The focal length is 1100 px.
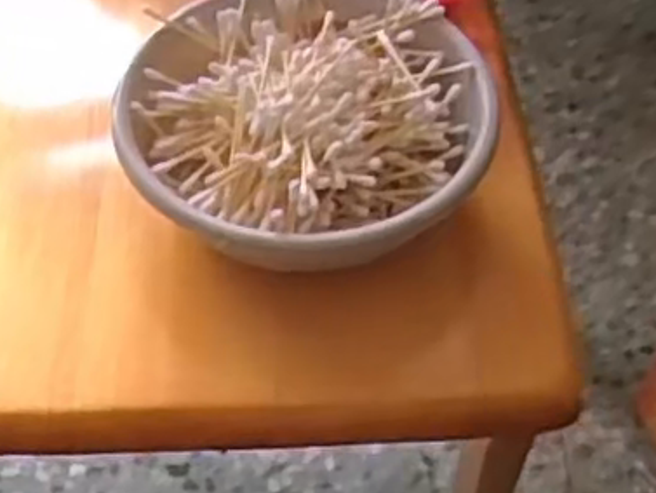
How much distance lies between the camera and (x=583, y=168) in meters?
1.18

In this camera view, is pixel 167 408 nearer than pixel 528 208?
Yes

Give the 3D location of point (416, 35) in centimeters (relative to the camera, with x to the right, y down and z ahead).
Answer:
(4.8, -11.6, 60.6)

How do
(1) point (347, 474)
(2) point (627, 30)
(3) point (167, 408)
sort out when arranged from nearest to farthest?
(3) point (167, 408) → (1) point (347, 474) → (2) point (627, 30)

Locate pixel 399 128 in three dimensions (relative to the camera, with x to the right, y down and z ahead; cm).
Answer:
(3.6, -6.0, 56.2)

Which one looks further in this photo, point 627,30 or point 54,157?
point 627,30

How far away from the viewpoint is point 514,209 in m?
0.61

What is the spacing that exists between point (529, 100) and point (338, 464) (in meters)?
0.49

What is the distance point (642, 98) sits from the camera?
1.26 m

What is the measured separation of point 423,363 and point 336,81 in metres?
0.15

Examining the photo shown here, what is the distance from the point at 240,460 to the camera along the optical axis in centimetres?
96.9

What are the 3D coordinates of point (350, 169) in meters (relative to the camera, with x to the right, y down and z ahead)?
(0.011, -0.038, 0.540)

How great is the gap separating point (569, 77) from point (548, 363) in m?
0.77

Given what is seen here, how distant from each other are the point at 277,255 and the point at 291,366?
6.6 cm

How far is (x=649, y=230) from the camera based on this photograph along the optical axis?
1.12 m

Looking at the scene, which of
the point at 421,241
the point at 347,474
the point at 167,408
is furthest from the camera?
the point at 347,474

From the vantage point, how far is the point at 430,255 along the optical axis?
59.2cm

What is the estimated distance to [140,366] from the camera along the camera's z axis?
54.0cm

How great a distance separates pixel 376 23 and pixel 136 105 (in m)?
0.14

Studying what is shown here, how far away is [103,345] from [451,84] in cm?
22.6

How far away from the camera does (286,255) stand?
1.678ft

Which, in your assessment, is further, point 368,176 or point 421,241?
point 421,241

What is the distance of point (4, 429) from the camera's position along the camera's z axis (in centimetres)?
52.3
